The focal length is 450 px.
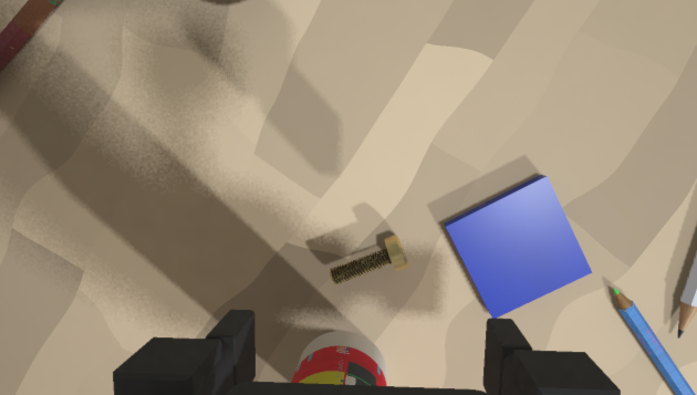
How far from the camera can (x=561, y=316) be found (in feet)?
0.668

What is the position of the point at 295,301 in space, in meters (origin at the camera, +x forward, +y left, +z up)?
(0.212, 0.024, -0.048)

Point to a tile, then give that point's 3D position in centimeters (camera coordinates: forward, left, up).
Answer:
[518,247], at (19.3, -7.4, -2.2)

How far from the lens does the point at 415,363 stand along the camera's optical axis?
0.212 meters

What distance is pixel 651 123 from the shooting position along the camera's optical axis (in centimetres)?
18.8

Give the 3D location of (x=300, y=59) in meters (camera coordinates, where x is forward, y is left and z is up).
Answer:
(0.196, 0.020, 0.059)

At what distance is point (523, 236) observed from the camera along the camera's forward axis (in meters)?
0.192

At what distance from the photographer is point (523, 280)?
19.5 centimetres

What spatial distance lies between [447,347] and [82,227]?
0.581 feet

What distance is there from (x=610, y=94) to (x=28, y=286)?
0.276 meters

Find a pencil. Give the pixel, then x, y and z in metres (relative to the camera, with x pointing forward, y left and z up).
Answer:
[669, 371], at (0.196, -0.145, -0.078)

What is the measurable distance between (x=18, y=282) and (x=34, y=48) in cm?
10.7

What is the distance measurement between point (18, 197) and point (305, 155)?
133mm

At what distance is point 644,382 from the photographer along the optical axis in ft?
0.673

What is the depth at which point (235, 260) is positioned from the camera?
0.695ft

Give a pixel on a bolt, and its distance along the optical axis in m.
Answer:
[372,261], 0.196 m

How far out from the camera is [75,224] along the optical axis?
0.706ft
